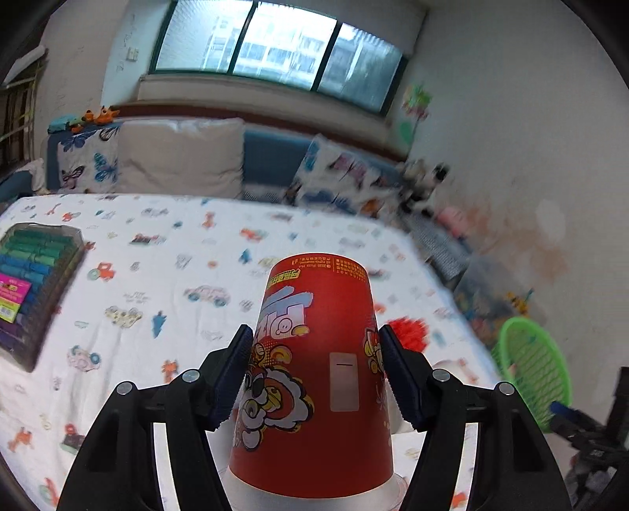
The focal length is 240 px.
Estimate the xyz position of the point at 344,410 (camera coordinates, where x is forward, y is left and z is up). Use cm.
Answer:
(7.3, -1.1, -5.0)

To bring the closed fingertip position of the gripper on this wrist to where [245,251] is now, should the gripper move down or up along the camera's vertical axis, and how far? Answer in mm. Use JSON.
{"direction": "up", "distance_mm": 59}

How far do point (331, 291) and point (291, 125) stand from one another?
1.44 meters

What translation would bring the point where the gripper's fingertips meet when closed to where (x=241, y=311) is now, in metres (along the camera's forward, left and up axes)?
(0.133, 0.082, -0.014)

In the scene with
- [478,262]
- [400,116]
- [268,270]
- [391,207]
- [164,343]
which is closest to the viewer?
[164,343]

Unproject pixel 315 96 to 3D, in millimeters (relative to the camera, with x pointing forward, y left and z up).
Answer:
(1499, -16, 1294)

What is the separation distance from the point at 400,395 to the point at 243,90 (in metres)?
1.89

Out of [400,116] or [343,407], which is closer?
[343,407]

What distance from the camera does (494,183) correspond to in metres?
0.95

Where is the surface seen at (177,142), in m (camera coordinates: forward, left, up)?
(0.788, 0.562, 0.520)

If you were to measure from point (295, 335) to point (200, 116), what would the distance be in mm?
1468

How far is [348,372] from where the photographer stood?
8.3cm

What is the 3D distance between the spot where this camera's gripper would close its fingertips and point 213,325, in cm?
15.2

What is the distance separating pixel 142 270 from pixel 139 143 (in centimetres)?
87.5

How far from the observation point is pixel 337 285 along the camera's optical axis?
105 mm

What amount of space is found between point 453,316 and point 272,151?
1.03 metres

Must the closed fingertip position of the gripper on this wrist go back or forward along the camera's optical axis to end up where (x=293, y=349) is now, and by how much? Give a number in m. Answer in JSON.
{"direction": "back", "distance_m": 0.045}

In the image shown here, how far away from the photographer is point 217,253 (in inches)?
12.80

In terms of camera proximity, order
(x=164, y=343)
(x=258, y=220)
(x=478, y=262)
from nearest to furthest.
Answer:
(x=164, y=343) → (x=258, y=220) → (x=478, y=262)

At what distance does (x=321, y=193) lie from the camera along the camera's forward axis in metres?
1.10

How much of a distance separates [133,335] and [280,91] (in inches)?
71.83

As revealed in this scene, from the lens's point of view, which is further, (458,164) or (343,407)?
(458,164)

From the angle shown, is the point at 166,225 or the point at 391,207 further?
the point at 391,207

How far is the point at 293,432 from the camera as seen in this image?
0.07 m

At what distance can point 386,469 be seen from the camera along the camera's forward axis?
63 mm

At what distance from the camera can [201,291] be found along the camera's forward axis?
26.4 cm

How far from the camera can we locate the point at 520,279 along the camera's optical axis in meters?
0.82
